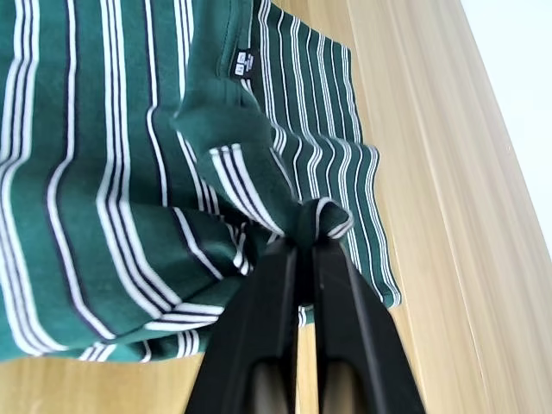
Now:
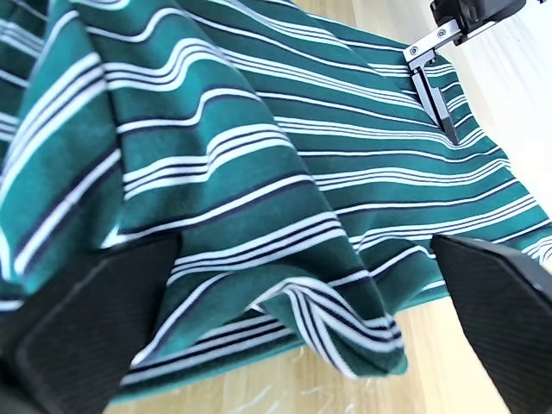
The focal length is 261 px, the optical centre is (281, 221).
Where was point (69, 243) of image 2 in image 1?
out of view
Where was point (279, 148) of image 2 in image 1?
moved
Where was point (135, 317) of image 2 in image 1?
on the gripper
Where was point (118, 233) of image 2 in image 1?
out of view
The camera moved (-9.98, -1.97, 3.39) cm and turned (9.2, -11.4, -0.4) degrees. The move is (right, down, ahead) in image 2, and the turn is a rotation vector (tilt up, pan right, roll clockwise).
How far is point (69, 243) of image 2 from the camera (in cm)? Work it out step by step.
Same point in image 1: out of view, so can't triangulate
Depth ≈ 9.5 cm
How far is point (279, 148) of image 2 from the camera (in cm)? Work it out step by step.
Same point in image 1: it moved, so can't triangulate
Depth ≈ 11.8 cm
